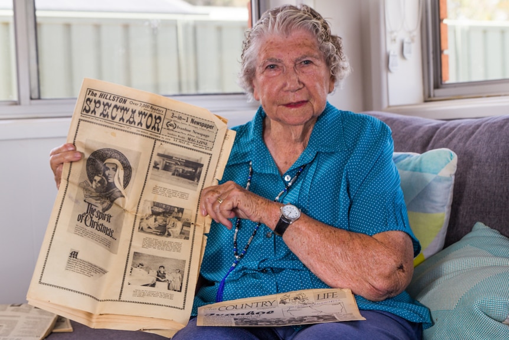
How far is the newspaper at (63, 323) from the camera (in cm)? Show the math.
Edges: (51, 330), (73, 330)
True span ≈ 5.8 cm
Span in the image = 73 − 51 = 22 px
Focal length ≈ 510 px
Distance from the camera = focal length × true span ÷ span in the image = 510 × 5.8 ÷ 22 = 134.5 cm
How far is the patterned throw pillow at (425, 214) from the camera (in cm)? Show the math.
Edges: (394, 152), (416, 265)
True span ≈ 30.9 cm
Span in the image = √((416 − 394)² + (265 − 152)²) = 115 px
Distance from the camera = focal length × true span ÷ span in the image = 510 × 30.9 ÷ 115 = 137.0 cm
